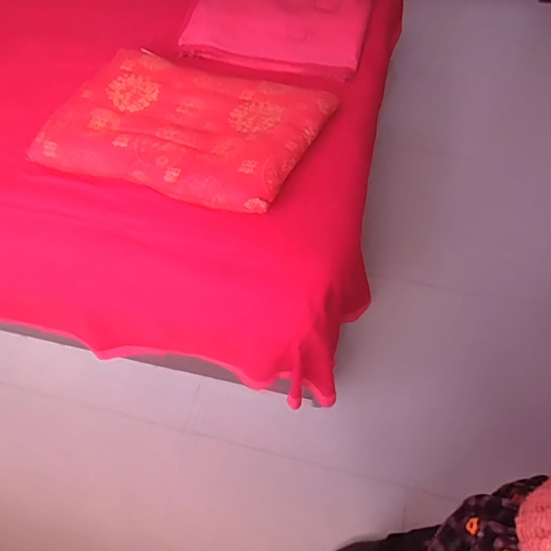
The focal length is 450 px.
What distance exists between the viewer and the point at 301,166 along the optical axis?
979 mm

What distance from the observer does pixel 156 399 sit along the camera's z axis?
1.280 metres

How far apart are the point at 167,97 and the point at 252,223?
41.9cm

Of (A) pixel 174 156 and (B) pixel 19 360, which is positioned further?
(B) pixel 19 360

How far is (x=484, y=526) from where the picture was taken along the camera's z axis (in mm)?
241

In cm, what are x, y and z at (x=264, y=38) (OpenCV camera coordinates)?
(-3.1, -66.9, 127.7)

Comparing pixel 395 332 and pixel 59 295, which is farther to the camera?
pixel 395 332

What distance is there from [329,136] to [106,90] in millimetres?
535

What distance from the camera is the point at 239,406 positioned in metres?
1.283

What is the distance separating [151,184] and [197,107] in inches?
8.94

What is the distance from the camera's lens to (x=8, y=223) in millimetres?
973

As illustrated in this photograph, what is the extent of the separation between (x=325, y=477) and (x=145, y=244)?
0.764 m

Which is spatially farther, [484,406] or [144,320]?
[484,406]

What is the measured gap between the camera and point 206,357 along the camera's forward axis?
1046 mm

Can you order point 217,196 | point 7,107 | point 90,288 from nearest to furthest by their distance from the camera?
1. point 217,196
2. point 90,288
3. point 7,107

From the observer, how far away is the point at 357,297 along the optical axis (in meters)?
1.134

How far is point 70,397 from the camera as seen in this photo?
4.259ft

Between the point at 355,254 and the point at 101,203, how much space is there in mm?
587

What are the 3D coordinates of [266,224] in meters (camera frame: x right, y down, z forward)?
(-0.018, -0.103, 0.916)

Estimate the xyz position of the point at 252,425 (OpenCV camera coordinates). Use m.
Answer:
(-0.063, 0.417, 1.257)

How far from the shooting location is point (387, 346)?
1.360m

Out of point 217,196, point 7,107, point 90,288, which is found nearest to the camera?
point 217,196

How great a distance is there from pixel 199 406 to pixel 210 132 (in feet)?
2.433
